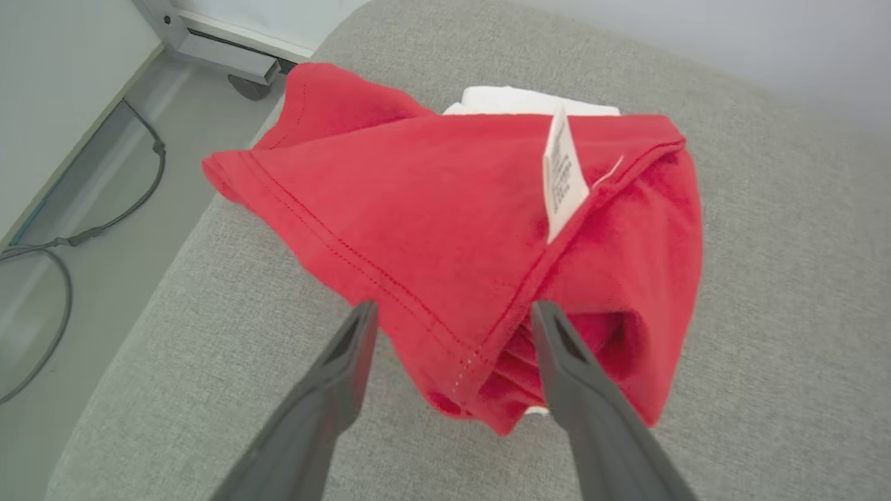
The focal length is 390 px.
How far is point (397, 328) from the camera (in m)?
0.129
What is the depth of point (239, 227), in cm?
21.2
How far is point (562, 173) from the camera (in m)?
0.107
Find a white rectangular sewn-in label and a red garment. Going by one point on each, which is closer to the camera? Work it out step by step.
White rectangular sewn-in label: at (566, 190), depth ~ 11.0 cm
Red garment: at (394, 188), depth ~ 15.1 cm
Comparison: 11.0 < 15.1
Answer: white rectangular sewn-in label
